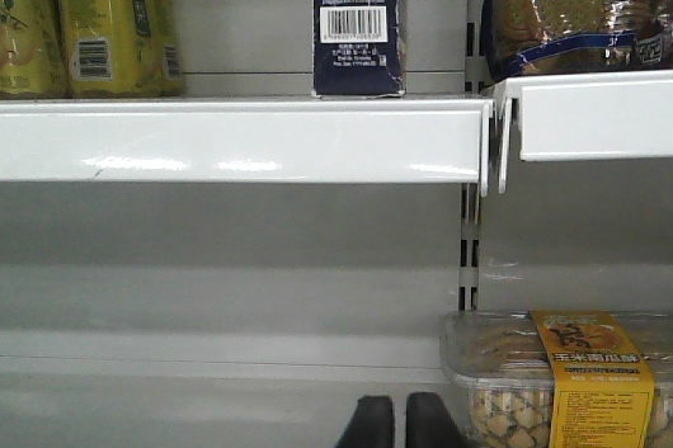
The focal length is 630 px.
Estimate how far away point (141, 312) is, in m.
0.68
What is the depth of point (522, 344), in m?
0.54
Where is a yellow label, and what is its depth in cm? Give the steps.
Pixel: (603, 377)
Edge pixels: (555, 392), (653, 382)
Size in the image = sqrt((653 - 555)**2 + (392 - 382)**2) = 99 px
Real size ~ 7.1 cm
Distance = focal length * real size / size in the image = 630 * 7.1 / 99 = 45.2 cm
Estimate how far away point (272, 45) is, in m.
0.58
